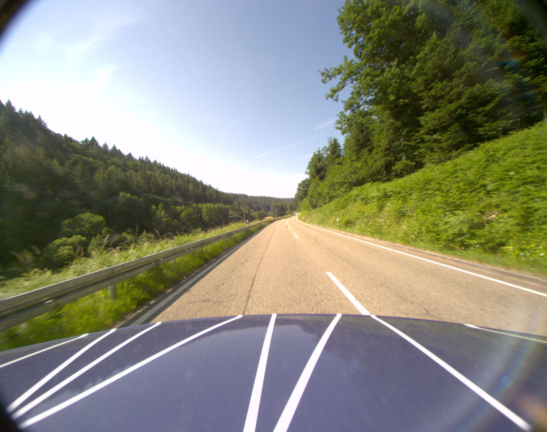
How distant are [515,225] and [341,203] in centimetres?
1711

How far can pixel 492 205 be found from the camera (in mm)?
6306

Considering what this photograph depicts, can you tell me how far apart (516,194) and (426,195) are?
364 cm

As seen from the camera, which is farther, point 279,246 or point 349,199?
point 349,199

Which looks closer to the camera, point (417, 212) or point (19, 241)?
point (417, 212)

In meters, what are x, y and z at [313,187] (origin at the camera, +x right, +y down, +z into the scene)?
(9.81, -7.66, 48.55)

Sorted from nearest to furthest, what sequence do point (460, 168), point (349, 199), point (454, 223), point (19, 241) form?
point (454, 223) → point (460, 168) → point (349, 199) → point (19, 241)

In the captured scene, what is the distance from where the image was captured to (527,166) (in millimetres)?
6099

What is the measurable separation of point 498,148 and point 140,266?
14355 millimetres

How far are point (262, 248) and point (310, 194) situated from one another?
41.0 m

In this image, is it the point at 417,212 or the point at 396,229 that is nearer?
the point at 417,212

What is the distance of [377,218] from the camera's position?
12.5 metres

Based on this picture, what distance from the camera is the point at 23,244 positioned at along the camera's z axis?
73.8 m

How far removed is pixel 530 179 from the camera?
602 cm

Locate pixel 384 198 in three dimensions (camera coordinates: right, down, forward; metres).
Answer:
(7.61, -1.34, 13.29)

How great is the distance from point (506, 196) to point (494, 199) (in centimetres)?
53

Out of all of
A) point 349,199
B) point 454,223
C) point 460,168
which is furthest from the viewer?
point 349,199

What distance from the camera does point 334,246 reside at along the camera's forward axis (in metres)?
9.65

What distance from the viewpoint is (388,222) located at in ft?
35.3

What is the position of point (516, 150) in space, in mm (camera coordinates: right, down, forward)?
(9243, -2561, 7333)

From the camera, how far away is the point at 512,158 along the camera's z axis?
7161mm

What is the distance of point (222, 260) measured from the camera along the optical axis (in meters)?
7.57

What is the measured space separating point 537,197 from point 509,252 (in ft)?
5.36
